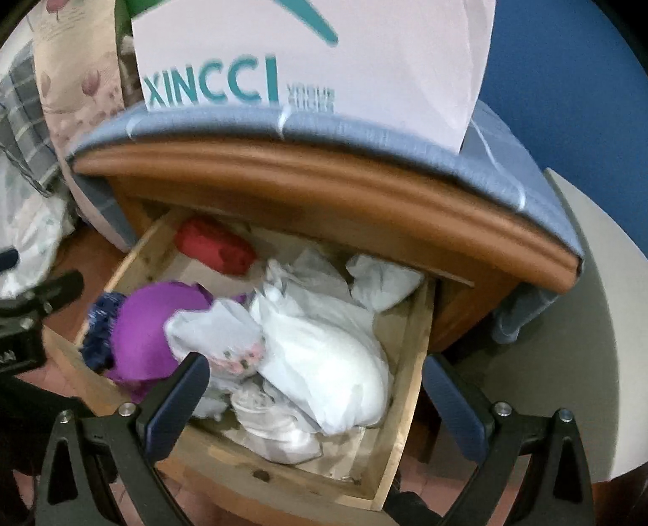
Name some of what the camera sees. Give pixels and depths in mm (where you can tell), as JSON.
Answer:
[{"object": "white clothes", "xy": [319, 357], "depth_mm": 180}, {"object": "drawer", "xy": [408, 390], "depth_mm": 203}, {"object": "white box", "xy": [319, 49]}]

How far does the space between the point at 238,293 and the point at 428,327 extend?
23.7 cm

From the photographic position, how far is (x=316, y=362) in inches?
6.94

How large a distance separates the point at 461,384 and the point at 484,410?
0.016 meters

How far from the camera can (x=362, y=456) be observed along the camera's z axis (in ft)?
0.708

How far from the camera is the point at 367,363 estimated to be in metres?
0.196

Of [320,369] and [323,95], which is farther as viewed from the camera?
[320,369]

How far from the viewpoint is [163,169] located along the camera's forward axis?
0.148 meters

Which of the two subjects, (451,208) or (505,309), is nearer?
(451,208)

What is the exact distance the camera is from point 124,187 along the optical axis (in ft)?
0.778

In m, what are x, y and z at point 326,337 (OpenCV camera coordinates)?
(0.002, 0.057, 0.194)

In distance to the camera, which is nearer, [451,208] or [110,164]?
[451,208]

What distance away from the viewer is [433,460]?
1.030ft

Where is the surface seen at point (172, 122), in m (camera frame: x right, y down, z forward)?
(-0.097, -0.093, 0.129)

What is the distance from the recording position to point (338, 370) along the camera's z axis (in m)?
0.179

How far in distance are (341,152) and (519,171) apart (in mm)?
143

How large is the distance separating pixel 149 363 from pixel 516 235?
275mm

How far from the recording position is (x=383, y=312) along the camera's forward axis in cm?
32.2
